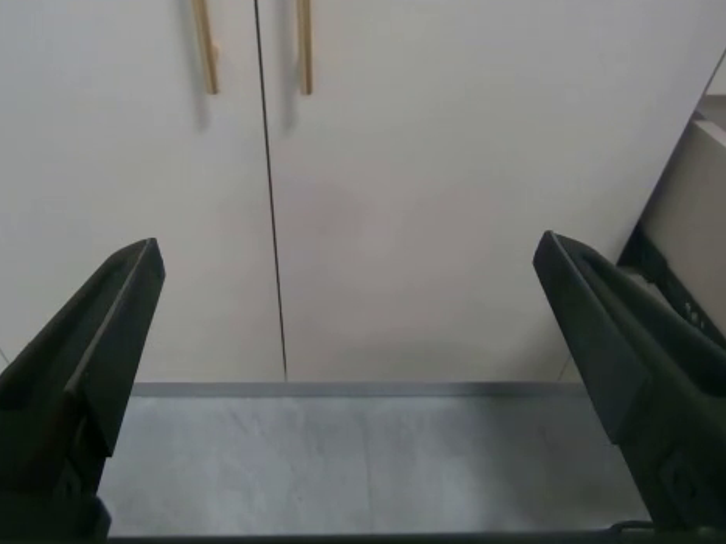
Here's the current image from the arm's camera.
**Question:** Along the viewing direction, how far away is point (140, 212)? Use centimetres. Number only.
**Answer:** 49.0

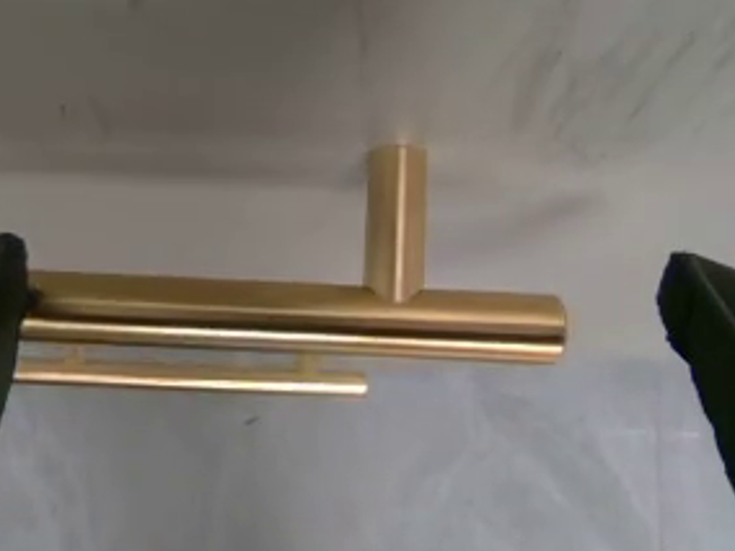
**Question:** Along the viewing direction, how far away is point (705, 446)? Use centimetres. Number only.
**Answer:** 52.4

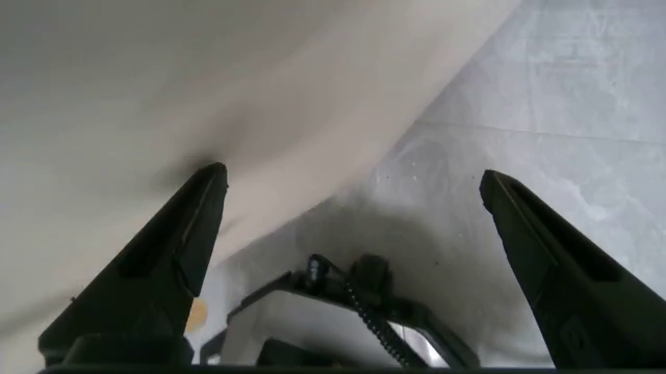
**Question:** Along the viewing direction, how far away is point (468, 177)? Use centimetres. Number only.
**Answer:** 61.7

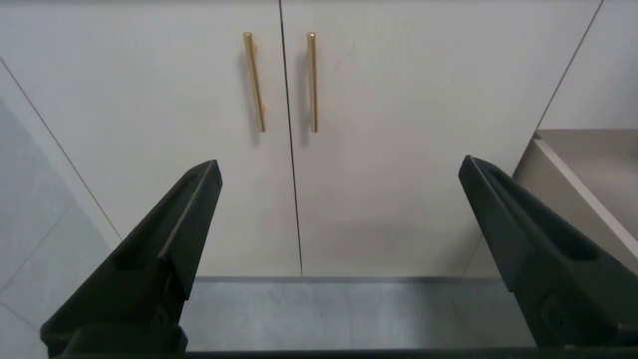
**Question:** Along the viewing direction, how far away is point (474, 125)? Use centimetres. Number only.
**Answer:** 46.6

